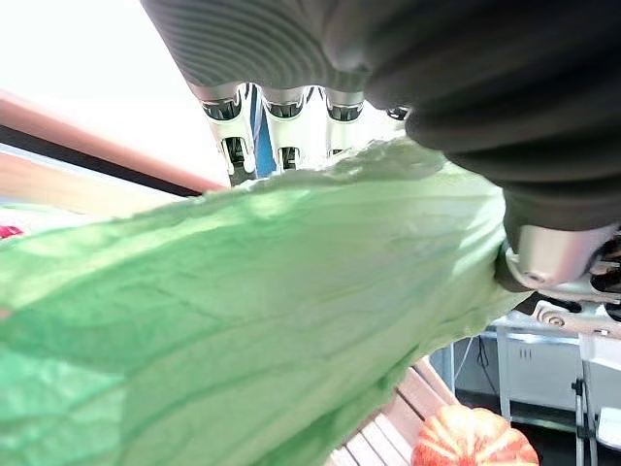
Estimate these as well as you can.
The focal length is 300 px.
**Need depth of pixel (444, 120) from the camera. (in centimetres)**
I'd say 5.8 cm.

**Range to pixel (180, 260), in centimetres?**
About 9.7 cm from the camera.

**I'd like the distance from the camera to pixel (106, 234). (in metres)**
The depth is 0.118 m.

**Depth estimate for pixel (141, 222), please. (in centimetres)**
Roughly 11.1 cm.

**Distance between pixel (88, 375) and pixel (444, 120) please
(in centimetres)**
That's roughly 10.0 cm.

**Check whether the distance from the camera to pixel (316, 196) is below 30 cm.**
yes

